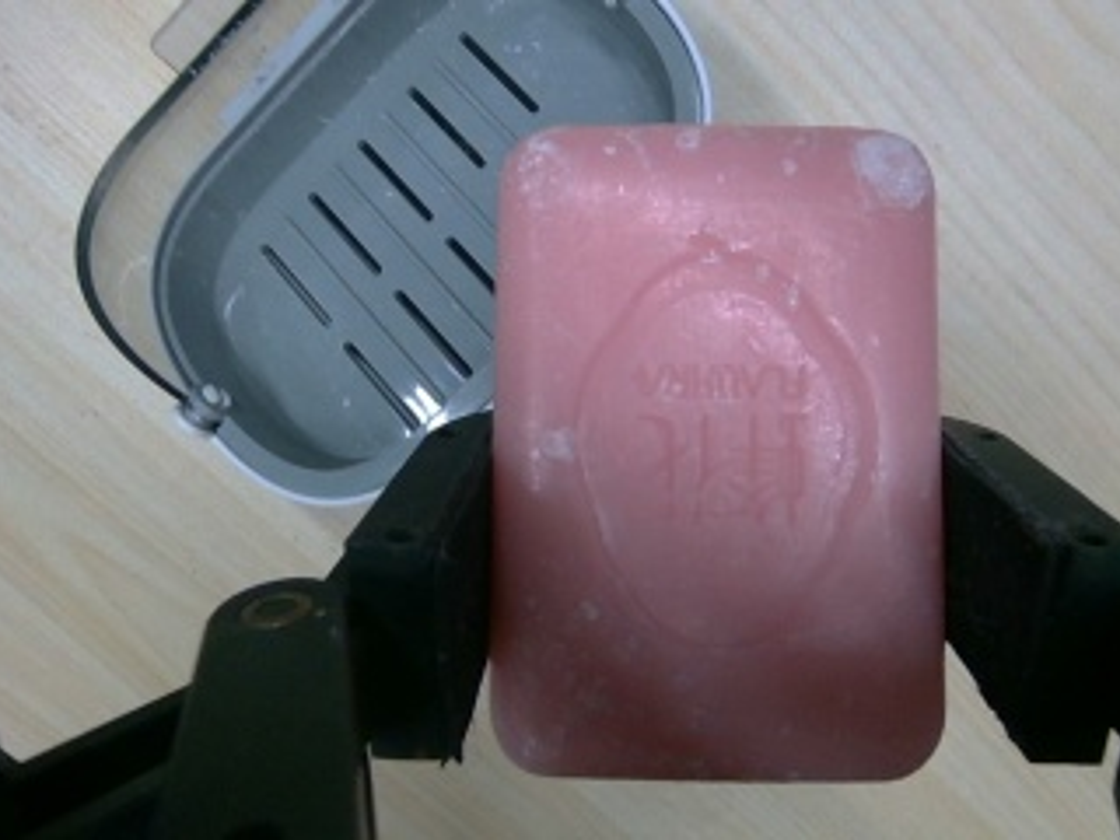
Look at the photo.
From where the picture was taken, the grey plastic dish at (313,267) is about 17.1 cm away.
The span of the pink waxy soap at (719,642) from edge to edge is 5.0 cm.
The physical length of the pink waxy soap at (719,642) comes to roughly 7.2 cm.
